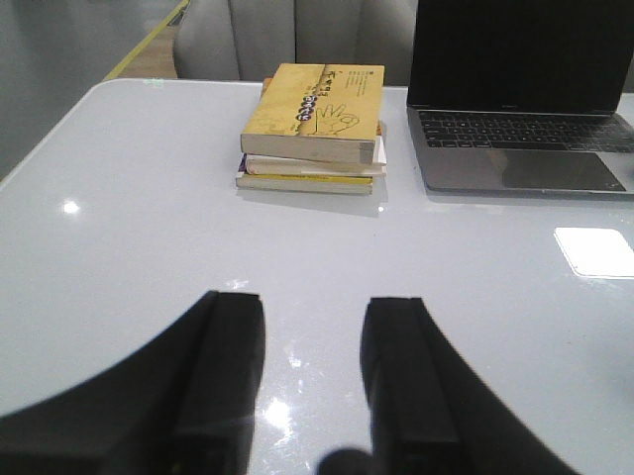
- The spot at pixel [476, 284] is how far from the spot at pixel [96, 427]?
[A] 0.210 m
[B] 0.412 m
[C] 0.294 m
- [B] 0.412 m
- What distance is the spot at pixel [476, 284] from the camera at?
[A] 2.025 m
[B] 1.215 m
[C] 0.729 m
[D] 0.437 m
- [D] 0.437 m
- The spot at pixel [345, 285] is how far from the spot at pixel [207, 204]?
[A] 0.433 m
[B] 0.284 m
[C] 0.186 m
[D] 0.122 m
- [C] 0.186 m
- how much further back is the spot at pixel [207, 204] compared to the spot at pixel [96, 427]
[A] 0.461 m
[B] 0.875 m
- [A] 0.461 m
